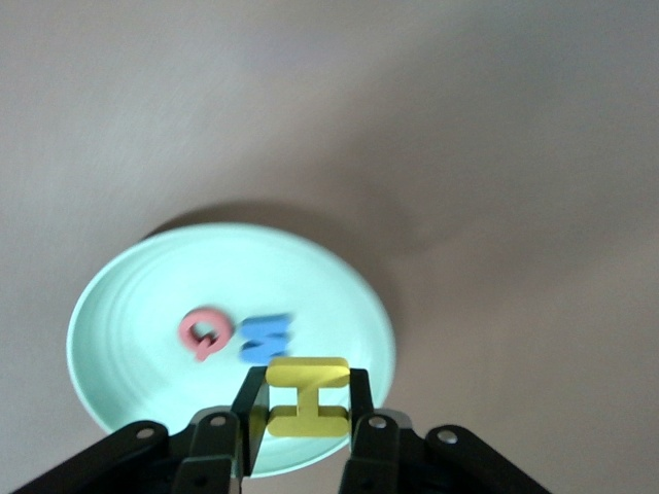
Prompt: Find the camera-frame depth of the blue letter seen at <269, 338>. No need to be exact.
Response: 26 cm

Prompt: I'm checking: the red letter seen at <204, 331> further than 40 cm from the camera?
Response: No

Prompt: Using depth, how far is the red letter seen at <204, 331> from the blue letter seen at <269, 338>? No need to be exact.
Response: 4 cm

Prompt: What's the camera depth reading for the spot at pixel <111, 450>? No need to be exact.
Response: 10 cm

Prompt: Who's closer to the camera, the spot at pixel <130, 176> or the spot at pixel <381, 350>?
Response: The spot at pixel <130, 176>

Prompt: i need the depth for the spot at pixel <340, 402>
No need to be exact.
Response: 24 cm

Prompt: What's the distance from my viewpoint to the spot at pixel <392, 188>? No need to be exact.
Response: 24 cm

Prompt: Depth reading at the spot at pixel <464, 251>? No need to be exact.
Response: 26 cm

